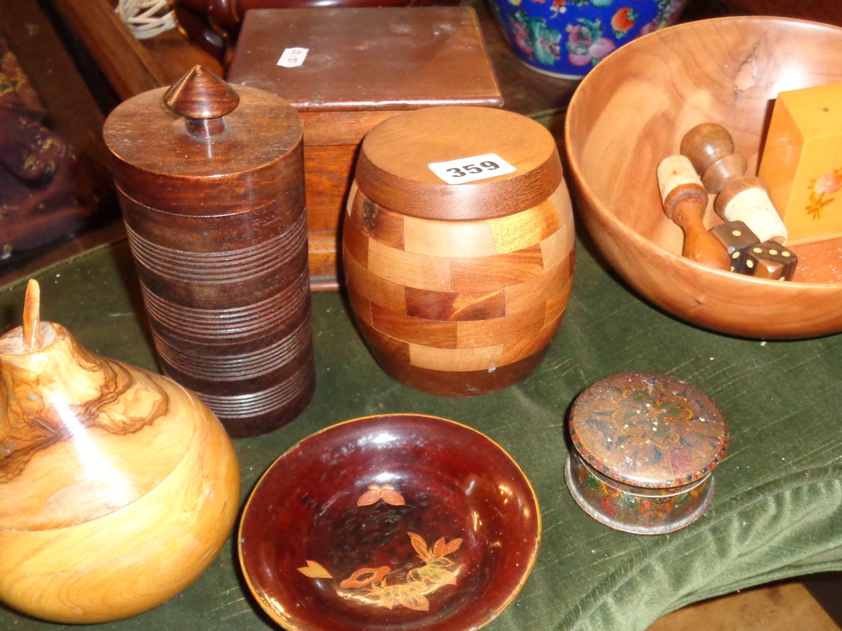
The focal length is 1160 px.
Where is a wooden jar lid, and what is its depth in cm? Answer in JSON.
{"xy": [457, 140], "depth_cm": 58.0}
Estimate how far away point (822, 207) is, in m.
0.700
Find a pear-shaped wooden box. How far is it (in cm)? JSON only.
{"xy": [90, 481], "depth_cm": 47.3}
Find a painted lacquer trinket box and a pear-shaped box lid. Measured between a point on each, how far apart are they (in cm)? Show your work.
Painted lacquer trinket box: pixel (644, 452), depth ≈ 54.6 cm
Pear-shaped box lid: pixel (69, 433), depth ≈ 47.4 cm
Offset in the image plane ≈ 24.5 cm
Depth offset = 54.6 - 47.4 = 7.2 cm
Distance = √(offset in the image plane² + depth offset²) = √(24.5² + 7.2²) = 25.5 cm
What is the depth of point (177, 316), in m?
0.558
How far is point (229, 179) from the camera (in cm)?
50.6
